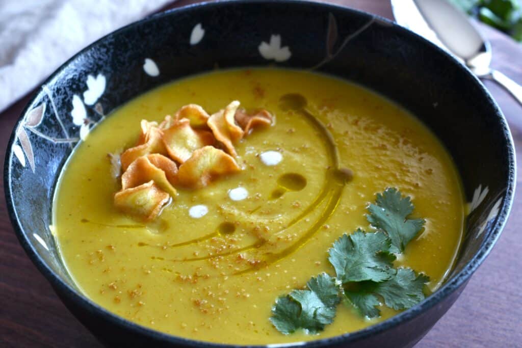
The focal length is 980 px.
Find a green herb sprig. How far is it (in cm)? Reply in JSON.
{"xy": [359, 271], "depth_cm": 31.4}
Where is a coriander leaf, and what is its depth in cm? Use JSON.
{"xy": [390, 292], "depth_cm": 31.1}
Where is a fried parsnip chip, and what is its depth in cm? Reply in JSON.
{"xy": [205, 167], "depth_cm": 35.2}
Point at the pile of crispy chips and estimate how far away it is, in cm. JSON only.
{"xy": [181, 155], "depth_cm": 36.1}
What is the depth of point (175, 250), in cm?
33.1
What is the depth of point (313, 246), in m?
0.330
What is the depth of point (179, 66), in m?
0.404
